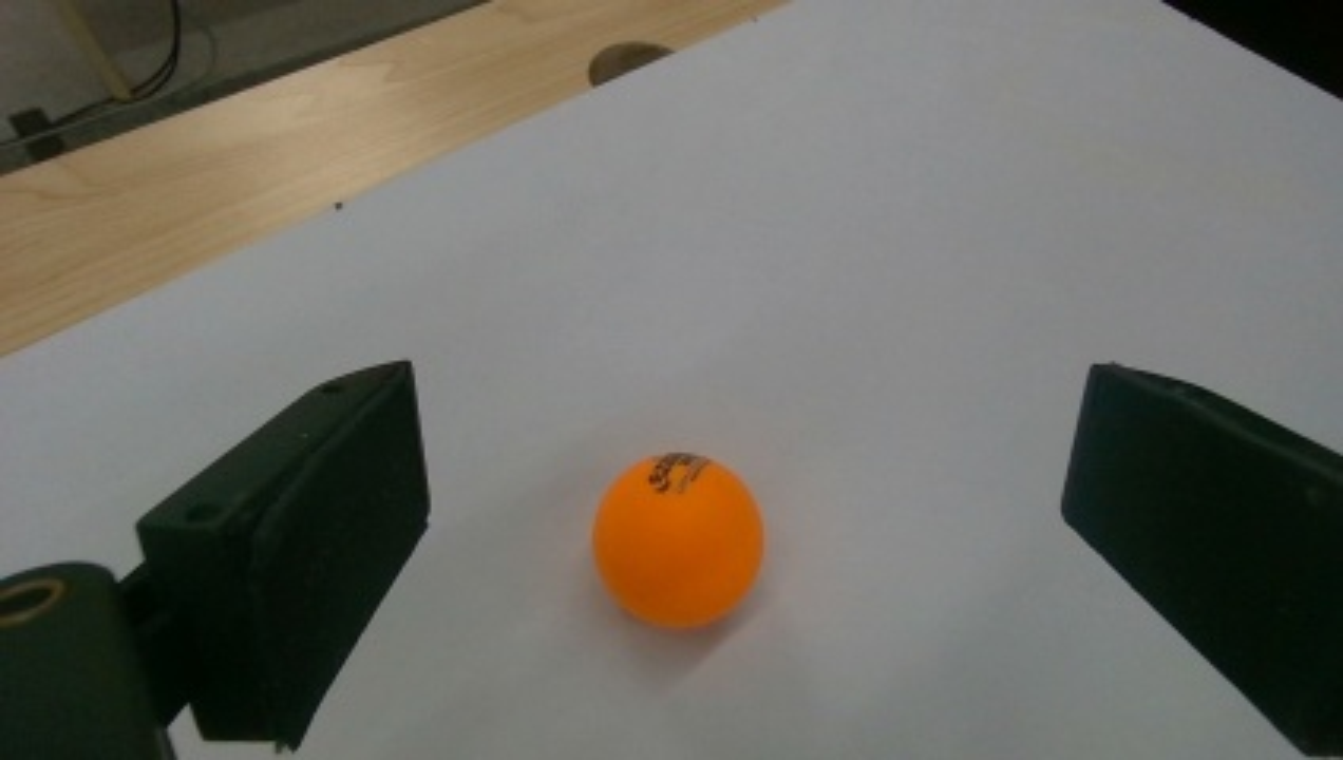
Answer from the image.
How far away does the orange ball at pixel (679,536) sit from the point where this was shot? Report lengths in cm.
14.9
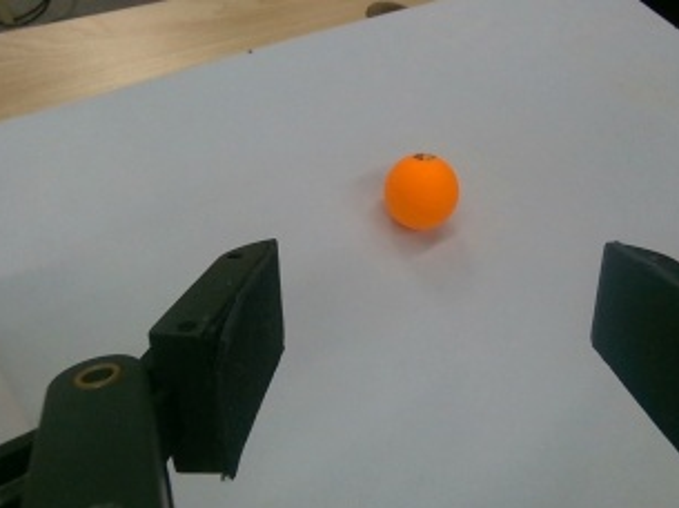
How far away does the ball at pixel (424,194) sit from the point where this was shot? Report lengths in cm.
24.7
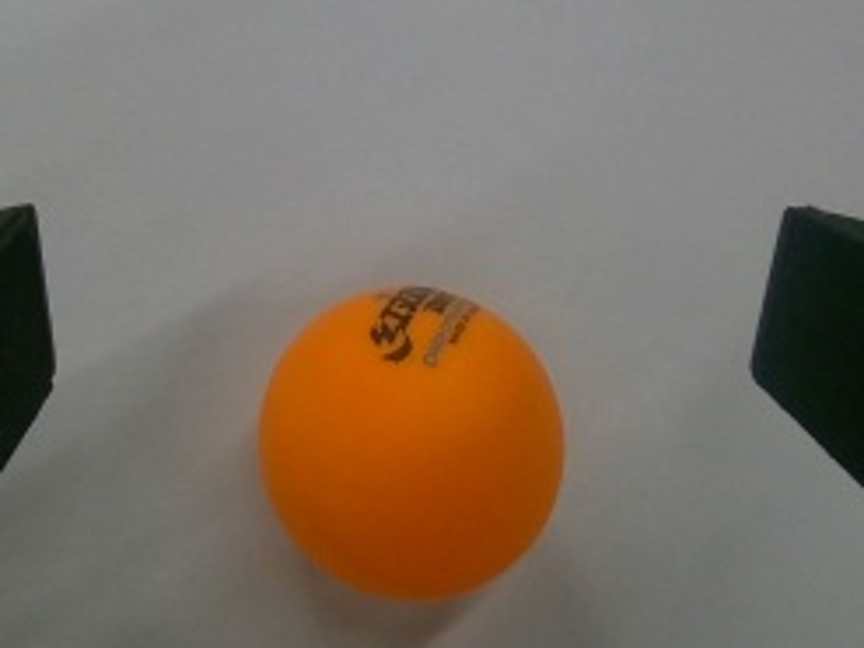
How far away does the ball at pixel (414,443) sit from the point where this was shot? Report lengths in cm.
8.7
